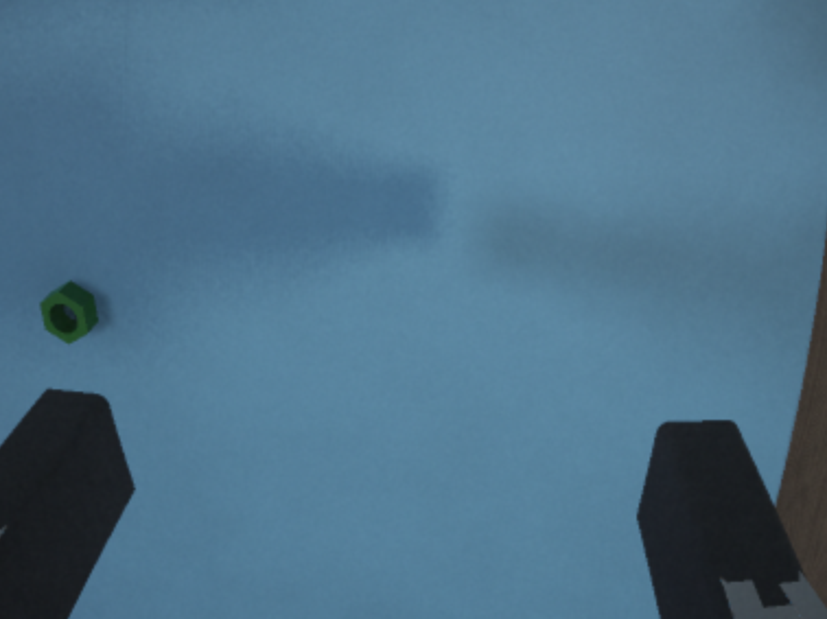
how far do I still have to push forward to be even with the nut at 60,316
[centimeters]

Approximately 7.7 cm.

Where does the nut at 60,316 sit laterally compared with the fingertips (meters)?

0.093 m left.

